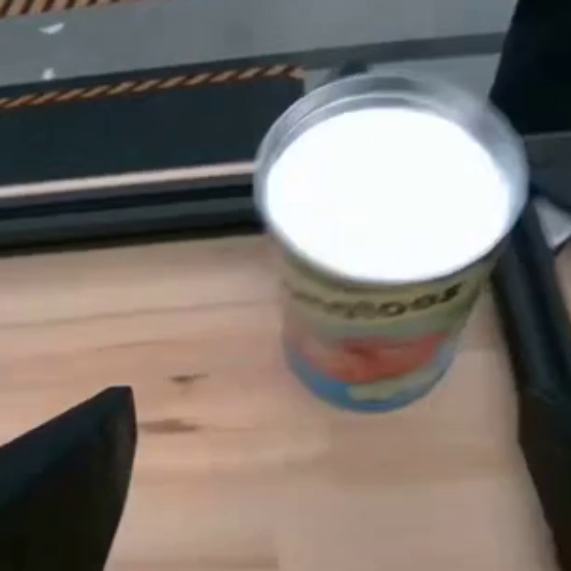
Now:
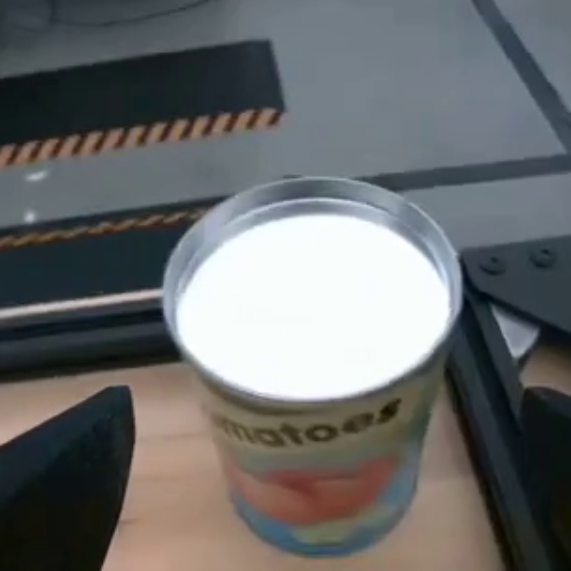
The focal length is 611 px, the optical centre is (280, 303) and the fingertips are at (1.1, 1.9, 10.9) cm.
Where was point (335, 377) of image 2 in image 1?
[407, 260]
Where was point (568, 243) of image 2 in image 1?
out of view
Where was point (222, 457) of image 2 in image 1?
[286, 323]
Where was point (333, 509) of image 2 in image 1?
[384, 373]
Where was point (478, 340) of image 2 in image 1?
[519, 229]
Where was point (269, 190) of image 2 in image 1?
[351, 83]
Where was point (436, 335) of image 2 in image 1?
[498, 231]
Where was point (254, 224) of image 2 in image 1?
[333, 115]
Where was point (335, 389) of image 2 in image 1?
[408, 273]
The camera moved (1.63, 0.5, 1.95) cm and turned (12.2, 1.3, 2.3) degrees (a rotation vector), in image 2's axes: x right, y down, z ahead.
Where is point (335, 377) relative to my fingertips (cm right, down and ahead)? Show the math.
In image 1: (407, 260)
Lens distortion: small
With the camera's turn undone = (407, 260) rotated by (-12.2, -1.3, -2.3) degrees = (394, 386)
Shift in x = 394 − 335 = 59 px
Pixels from centre = 394 − 280 = 114 px
Depth = (focal length × move right − pixels from centre × move ahead) ÷ shift = (611 × 1.63 − 114 × 1.95) ÷ 59 = (995.93 − 222.3) ÷ 59 = 773.63 ÷ 59 = 13.1 cm
Right of the camera = (x − centre x) × depth ÷ focal length = (335 − 280) × 13.1 ÷ 611 = 1.2 cm
Down from the camera = (y − centre y) × depth ÷ focal length = (377 − 303) × 13.1 ÷ 611 = 1.6 cm
From the fingertips = (right, down, depth) − fingertips = (1.2, 1.6, 13.1) − (1.1, 1.9, 10.9) = (0.1, -0.3, 2.2) cm
Between the fingers? no
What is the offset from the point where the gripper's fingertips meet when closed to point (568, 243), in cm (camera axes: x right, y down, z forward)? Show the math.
In image 1: out of view, so can't triangulate
Depth ≈ 24.0 cm
Right of the camera = (x − centre x) × depth ÷ focal length = (568 − 280) × 24.0 ÷ 611 = 11.3 cm
Down from the camera = (y − centre y) × depth ÷ focal length = (243 − 303) × 24.0 ÷ 611 = -2.4 cm
From the fingertips = (right, down, depth) − fingertips = (11.3, -2.4, 24.0) − (1.1, 1.9, 10.9) = (10.2, -4.3, 13.1) cm
Between the fingers? no
